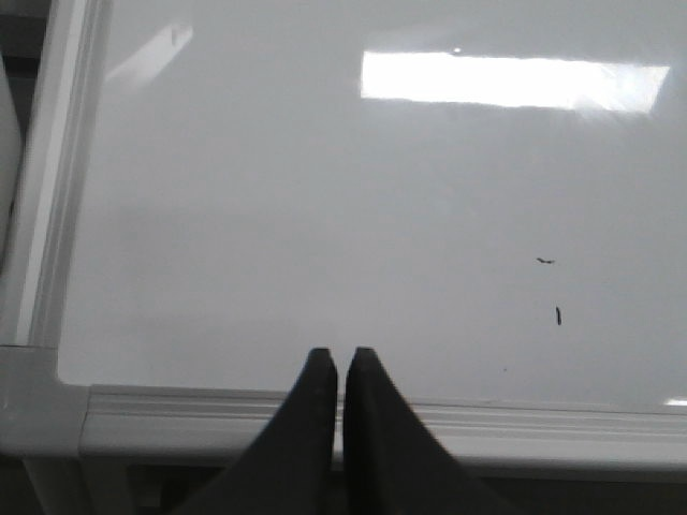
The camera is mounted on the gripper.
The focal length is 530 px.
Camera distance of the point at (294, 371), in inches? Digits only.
8.1

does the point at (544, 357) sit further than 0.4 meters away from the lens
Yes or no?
no

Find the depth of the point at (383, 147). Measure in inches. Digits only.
10.0

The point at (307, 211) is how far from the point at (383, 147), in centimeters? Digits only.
5.1

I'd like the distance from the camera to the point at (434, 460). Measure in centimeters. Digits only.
7.3

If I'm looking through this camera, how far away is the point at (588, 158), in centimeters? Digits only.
26.6

